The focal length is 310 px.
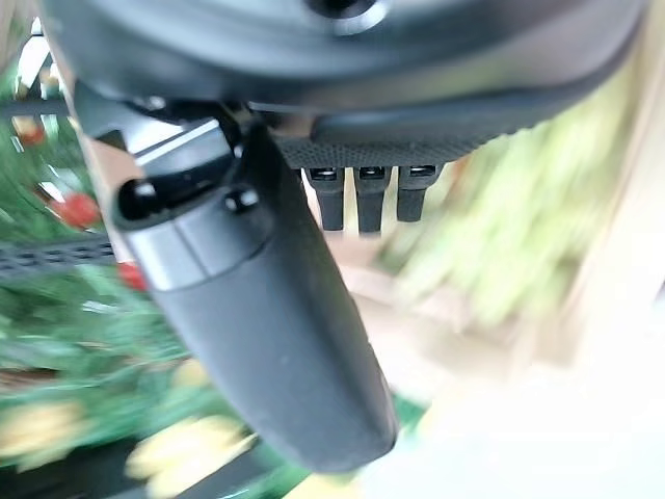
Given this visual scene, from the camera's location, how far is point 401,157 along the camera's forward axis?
9.0cm

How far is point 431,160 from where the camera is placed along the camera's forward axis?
0.092 metres

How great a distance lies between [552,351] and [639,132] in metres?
0.125

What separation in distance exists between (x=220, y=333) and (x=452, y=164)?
0.186 meters

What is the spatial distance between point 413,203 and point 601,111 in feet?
0.358

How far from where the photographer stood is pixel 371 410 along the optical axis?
3.14 inches

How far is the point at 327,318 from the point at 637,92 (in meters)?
0.195

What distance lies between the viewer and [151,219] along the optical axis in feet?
0.184

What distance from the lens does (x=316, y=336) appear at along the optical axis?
0.066m

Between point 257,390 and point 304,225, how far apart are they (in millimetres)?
37

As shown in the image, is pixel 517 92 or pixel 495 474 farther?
pixel 495 474

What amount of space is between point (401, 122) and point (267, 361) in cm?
5.6

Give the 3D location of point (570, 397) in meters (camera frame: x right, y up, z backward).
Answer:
(0.144, -0.082, -0.186)

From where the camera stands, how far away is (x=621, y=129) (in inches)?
6.09

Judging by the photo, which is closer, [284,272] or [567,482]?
[284,272]

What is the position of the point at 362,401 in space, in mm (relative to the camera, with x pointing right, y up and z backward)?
(8, -35, -77)

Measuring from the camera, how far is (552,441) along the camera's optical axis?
0.196m

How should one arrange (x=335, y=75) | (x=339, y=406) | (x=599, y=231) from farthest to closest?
(x=599, y=231) → (x=339, y=406) → (x=335, y=75)

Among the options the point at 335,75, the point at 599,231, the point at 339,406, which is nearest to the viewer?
the point at 335,75

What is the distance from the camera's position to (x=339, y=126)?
2.56 inches

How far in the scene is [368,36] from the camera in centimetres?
4.9

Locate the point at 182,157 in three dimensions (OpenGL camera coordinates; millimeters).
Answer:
(-27, 19, -57)
